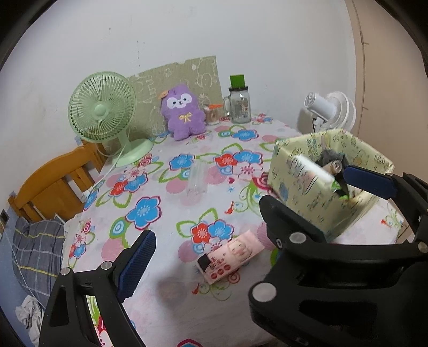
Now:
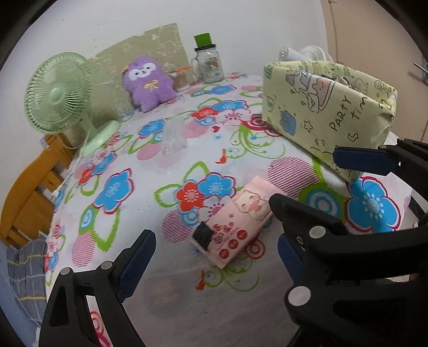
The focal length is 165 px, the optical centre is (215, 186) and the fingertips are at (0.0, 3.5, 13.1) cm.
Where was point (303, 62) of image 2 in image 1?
[312, 136]
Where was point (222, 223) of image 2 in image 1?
[217, 257]
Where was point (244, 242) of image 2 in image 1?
[228, 272]
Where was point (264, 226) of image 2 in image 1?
[243, 265]
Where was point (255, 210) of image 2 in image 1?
[239, 254]
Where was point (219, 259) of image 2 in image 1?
[210, 278]
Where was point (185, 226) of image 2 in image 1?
[194, 253]
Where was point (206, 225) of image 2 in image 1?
[207, 256]
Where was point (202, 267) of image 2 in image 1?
[199, 281]
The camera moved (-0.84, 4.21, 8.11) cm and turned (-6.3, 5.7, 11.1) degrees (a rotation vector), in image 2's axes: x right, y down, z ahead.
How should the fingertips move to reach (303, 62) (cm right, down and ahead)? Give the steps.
Match in image 1: (312, 136)
Lens distortion: too large to triangulate
Estimated depth ≈ 17.3 cm
Right of the camera ≈ 13.6 cm
Down from the camera ≈ -19.2 cm
From the fingertips = (right, down, depth) - fingertips = (13.6, -19.2, 17.3) - (0.0, 3.5, 13.1) = (13.6, -22.7, 4.2) cm
If I closed now, would that point be between the fingertips? no
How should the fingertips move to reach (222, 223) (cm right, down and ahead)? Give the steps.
Match in image 1: (217, 257)
Lens distortion: too large to triangulate
Estimated depth ≈ 14.1 cm
Right of the camera = (x - centre x) × depth / focal length = (222 - 215) × 14.1 / 165 = 0.6 cm
Down from the camera = (y - centre y) × depth / focal length = (223 - 186) × 14.1 / 165 = 3.2 cm
From the fingertips = (right, down, depth) - fingertips = (0.6, 3.2, 14.1) - (0.0, 3.5, 13.1) = (0.6, -0.3, 1.0) cm
If I closed now, would that point be between the fingertips? maybe
